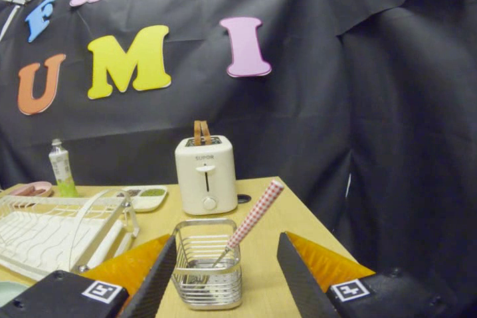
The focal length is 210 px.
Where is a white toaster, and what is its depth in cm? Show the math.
Position in the image: (206, 160)
Edge pixels: (177, 178), (234, 172)
Span in pixels = sqrt((234 - 177)**2 + (178 - 172)**2) = 57 px
True span ~ 11.7 cm
Distance = focal length * true span / span in pixels = 210 * 11.7 / 57 = 43.1 cm
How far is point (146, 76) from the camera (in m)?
0.700
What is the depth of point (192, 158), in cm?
41.5
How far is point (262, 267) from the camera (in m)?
0.261
